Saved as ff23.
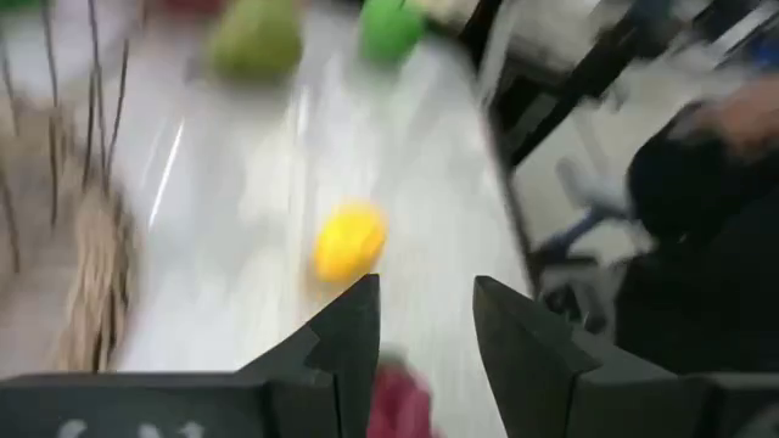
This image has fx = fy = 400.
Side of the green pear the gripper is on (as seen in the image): right
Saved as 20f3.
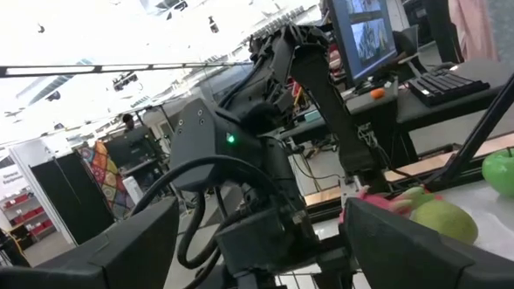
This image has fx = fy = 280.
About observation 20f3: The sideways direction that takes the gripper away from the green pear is left.
